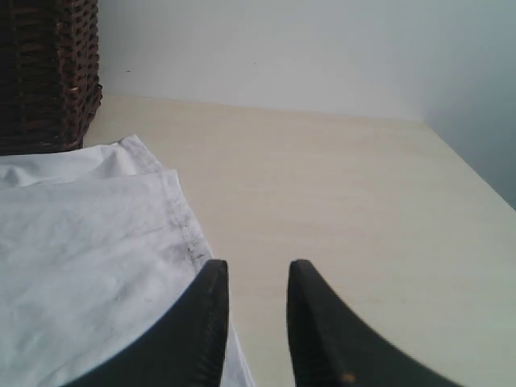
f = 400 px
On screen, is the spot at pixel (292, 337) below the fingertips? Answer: Yes.
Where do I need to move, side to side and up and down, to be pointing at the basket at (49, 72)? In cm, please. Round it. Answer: Just 21 cm left and 3 cm up.
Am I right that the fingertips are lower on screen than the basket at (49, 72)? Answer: Yes.
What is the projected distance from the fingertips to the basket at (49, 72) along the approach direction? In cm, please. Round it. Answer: 33 cm forward.
